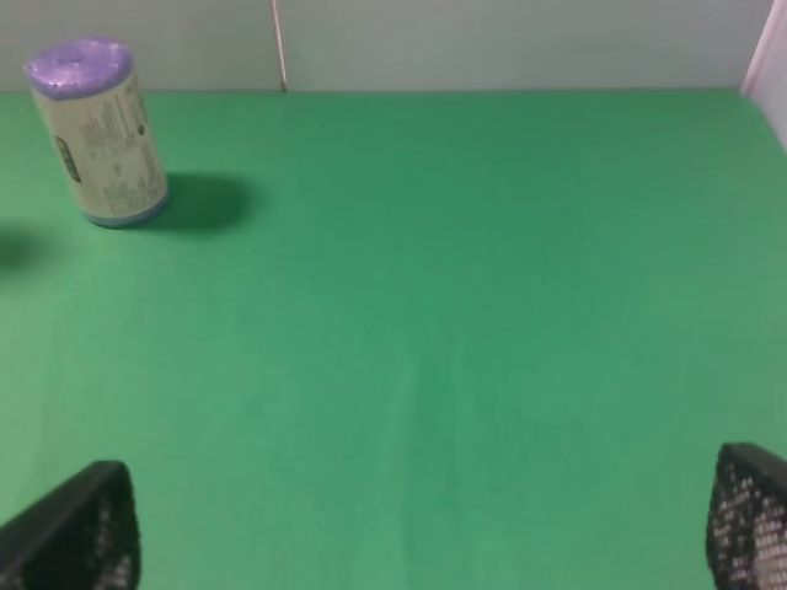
- the purple-lidded beige can major axis length (mm): 118
- the purple-lidded beige can real width (mm): 58
- the purple-lidded beige can camera range (mm): 435
